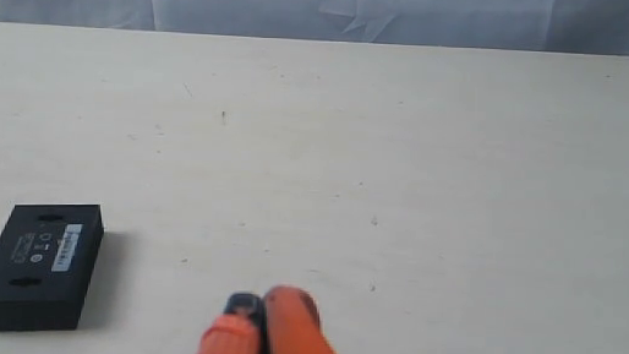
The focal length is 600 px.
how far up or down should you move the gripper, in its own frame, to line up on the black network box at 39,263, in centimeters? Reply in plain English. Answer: In the end effector's frame, the vertical correction needed to align with the black network box at 39,263 is 9.2 cm down.
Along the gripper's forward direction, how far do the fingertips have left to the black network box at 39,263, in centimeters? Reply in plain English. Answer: The forward offset of the black network box at 39,263 from the gripper's fingertips along the gripper's axis is 19.7 cm.
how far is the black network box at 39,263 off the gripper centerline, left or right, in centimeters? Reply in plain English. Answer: Laterally, the black network box at 39,263 lies away from the gripper tips by 12.4 cm left.
